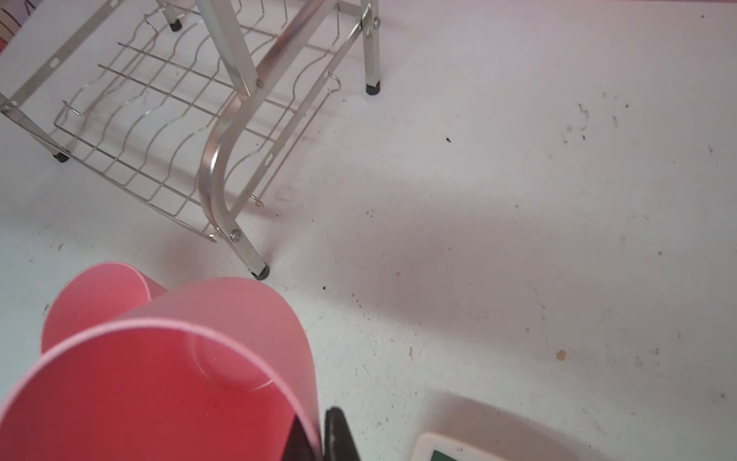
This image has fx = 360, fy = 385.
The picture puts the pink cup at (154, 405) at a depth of 12 cm.
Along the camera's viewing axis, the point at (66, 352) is 8 cm out.
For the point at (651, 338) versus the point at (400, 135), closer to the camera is the point at (651, 338).
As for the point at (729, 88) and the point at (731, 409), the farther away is the point at (729, 88).
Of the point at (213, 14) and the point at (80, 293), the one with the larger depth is the point at (80, 293).
